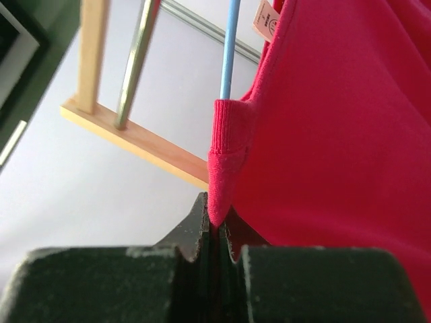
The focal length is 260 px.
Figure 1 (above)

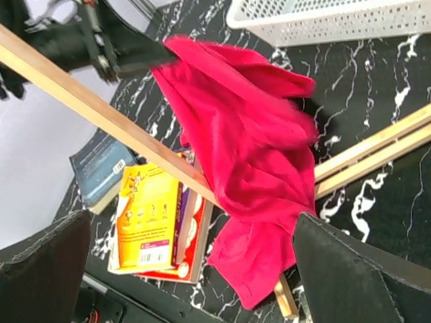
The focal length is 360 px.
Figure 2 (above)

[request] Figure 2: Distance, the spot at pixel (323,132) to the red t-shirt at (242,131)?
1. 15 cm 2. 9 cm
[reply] 1
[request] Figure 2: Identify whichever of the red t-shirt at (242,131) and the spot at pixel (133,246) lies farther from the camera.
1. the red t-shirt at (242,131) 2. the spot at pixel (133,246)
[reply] 2
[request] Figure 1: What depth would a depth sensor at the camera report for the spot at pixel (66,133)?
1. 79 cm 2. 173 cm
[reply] 1
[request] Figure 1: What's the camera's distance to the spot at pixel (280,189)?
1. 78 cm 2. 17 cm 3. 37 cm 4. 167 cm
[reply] 2
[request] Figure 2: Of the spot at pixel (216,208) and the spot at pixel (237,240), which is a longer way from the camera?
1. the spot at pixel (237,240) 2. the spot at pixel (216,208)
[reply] 2
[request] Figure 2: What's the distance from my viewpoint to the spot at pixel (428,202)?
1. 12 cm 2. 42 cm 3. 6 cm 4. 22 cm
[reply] 2
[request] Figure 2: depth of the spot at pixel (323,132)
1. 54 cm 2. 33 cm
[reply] 1
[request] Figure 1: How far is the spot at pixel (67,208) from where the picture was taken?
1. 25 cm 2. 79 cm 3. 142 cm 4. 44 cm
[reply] 2
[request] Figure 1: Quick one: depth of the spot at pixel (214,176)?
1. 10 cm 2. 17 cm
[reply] 1
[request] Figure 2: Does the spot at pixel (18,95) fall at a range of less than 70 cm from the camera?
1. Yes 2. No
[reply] 1
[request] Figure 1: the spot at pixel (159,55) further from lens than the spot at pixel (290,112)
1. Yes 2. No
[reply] 1
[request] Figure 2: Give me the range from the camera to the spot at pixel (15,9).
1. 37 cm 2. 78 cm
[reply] 1
